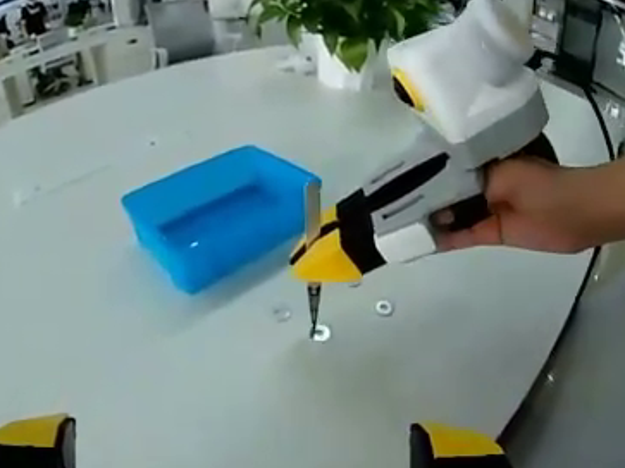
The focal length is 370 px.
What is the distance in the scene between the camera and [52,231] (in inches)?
14.34

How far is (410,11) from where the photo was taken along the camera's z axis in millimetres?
619

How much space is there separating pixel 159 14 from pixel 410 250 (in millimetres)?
2594

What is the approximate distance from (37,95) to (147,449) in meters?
4.857

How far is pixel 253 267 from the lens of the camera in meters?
0.337

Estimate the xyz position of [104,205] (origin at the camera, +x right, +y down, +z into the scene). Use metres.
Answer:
(-0.262, -0.038, 0.408)

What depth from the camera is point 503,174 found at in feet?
0.567

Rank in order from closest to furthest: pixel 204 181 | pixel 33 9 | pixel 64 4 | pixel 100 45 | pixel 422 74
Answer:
pixel 422 74
pixel 204 181
pixel 100 45
pixel 33 9
pixel 64 4

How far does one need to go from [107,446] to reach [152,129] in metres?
0.548

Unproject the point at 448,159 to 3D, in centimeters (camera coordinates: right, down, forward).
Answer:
(8.5, -4.5, 21.1)

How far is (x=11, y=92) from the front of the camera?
183.0 centimetres

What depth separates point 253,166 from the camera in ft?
1.399

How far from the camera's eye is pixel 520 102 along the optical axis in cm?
14.7

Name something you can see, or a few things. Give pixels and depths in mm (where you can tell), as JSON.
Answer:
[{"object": "blue container", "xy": [222, 215], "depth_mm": 394}, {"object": "tweezers", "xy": [312, 303]}, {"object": "washers", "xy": [321, 336], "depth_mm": 283}]

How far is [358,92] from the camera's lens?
0.772m

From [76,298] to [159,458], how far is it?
0.597 ft

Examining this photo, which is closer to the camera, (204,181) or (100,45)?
(204,181)

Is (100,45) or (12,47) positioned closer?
(100,45)
